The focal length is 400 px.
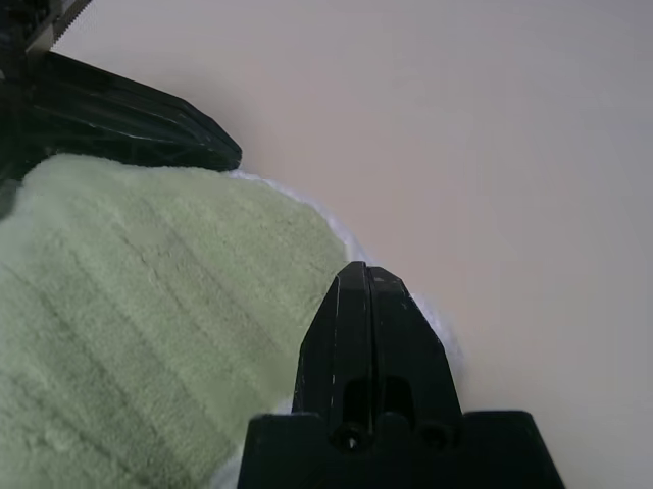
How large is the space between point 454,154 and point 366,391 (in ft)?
0.610

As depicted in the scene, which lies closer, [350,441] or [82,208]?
[350,441]

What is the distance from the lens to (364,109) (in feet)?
0.813

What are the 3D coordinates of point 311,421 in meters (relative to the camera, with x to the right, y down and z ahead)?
(-0.001, 0.029, 0.067)

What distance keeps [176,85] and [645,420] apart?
283 millimetres

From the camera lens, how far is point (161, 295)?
0.133m

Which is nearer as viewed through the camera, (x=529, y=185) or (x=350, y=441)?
(x=350, y=441)

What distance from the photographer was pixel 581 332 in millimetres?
167

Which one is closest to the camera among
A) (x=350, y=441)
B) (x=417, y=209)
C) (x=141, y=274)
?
(x=350, y=441)

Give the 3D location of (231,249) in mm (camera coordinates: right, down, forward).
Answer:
(-32, 1, 145)

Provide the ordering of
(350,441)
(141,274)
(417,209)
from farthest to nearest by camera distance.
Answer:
(417,209) > (141,274) > (350,441)

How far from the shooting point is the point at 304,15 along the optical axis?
0.318 m

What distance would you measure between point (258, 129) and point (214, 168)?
0.080m

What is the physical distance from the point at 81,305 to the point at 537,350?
0.168m

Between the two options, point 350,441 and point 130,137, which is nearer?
point 350,441

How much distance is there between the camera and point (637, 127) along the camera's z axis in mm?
266

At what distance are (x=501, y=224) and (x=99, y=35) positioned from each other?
0.287 meters

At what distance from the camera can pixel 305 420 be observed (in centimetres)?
6.7

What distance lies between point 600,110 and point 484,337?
216mm

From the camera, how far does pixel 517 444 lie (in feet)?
0.202

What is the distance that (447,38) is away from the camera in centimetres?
31.8

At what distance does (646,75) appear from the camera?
31.1 centimetres

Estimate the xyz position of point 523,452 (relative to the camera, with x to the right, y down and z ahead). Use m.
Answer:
(0.031, 0.031, 0.060)
